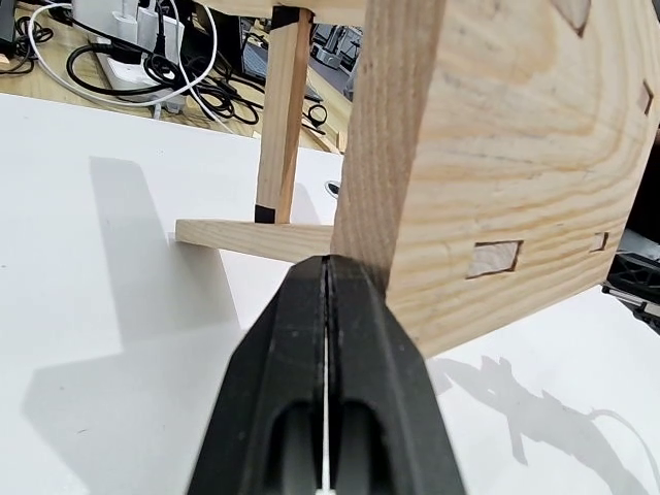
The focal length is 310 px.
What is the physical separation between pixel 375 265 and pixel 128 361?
176mm

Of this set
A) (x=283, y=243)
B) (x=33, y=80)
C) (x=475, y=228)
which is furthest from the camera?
(x=33, y=80)

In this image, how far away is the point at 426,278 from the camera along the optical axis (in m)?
0.093

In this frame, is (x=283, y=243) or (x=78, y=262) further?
(x=78, y=262)

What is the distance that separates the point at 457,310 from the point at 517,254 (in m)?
0.034

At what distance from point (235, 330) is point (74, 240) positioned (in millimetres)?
132

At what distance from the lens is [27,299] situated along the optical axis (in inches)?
7.25

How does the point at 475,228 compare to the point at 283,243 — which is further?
the point at 283,243

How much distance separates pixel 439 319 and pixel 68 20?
23.84 inches

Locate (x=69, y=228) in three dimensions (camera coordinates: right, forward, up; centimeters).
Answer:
(-19.1, 23.1, 2.0)

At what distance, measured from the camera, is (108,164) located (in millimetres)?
299

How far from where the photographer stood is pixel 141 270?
233mm

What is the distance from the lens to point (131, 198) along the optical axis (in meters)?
0.281

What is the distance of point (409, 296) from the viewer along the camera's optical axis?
0.299ft

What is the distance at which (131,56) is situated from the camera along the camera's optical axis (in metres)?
0.420

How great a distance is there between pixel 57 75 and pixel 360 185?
1.562 ft

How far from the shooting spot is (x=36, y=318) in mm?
180

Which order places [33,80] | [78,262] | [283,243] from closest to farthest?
[283,243] < [78,262] < [33,80]

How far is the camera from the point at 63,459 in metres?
0.143

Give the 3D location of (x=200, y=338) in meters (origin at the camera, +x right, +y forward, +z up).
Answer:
(-0.088, 0.216, -0.057)

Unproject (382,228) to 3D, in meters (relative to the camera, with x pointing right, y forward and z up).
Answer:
(0.015, 0.085, 0.008)

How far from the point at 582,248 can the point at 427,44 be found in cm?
13.6

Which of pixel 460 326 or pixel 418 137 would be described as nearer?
pixel 418 137
